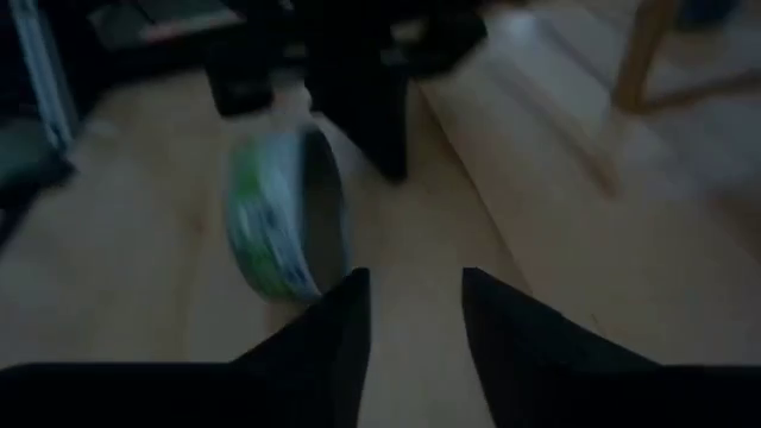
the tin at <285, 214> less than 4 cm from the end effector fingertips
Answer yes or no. no
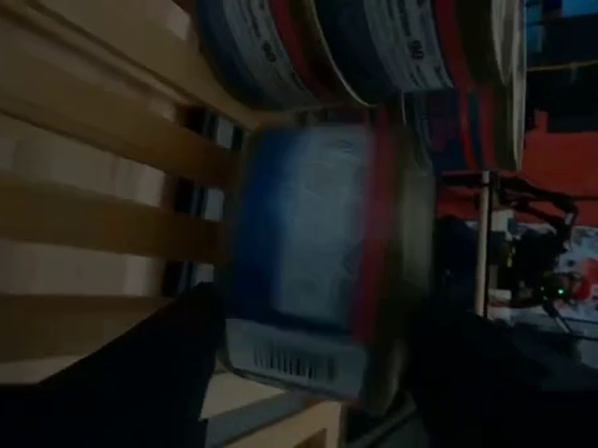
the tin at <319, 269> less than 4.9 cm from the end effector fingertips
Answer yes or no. yes
